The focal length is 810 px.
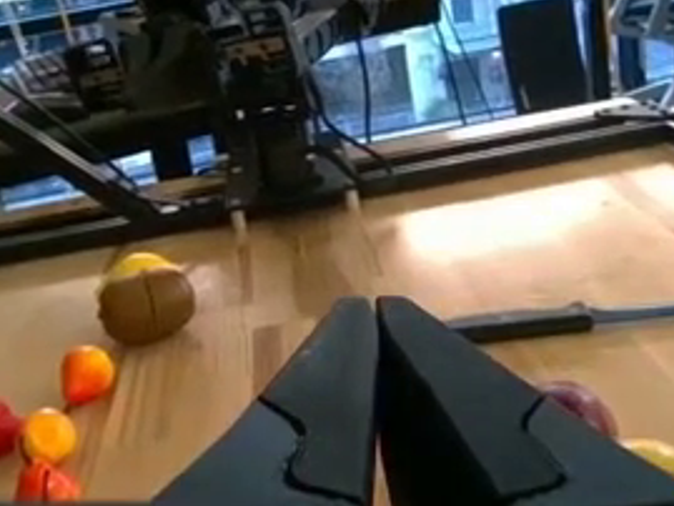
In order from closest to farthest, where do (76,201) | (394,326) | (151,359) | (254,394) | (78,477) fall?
1. (394,326)
2. (78,477)
3. (254,394)
4. (151,359)
5. (76,201)

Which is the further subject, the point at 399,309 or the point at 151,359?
the point at 151,359

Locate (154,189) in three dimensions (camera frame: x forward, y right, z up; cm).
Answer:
(89.6, -20.5, 7.2)

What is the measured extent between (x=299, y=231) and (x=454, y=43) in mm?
3213

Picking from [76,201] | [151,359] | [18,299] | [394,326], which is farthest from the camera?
[76,201]

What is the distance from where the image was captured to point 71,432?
450 mm

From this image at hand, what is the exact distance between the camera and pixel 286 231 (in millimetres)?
726

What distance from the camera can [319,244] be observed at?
2.263 feet

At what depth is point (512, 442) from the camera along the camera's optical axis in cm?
6.8

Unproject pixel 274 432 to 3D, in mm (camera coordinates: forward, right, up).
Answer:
(69, -5, -15)

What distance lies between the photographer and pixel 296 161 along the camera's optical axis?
76.4cm

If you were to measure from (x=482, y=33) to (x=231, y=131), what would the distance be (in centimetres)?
319.7

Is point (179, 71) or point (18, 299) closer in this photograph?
point (179, 71)

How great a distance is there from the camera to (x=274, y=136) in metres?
0.756

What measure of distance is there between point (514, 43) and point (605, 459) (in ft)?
11.861

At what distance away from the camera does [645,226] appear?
62.4cm

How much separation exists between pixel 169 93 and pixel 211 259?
17.2cm

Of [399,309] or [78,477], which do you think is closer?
[399,309]

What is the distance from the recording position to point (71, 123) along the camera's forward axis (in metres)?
1.005

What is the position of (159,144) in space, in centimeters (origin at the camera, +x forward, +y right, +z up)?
(108.5, -24.2, 14.9)

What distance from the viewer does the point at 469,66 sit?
375.8 centimetres

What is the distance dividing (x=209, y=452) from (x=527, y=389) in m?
0.031

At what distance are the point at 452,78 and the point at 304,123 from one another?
3049 millimetres
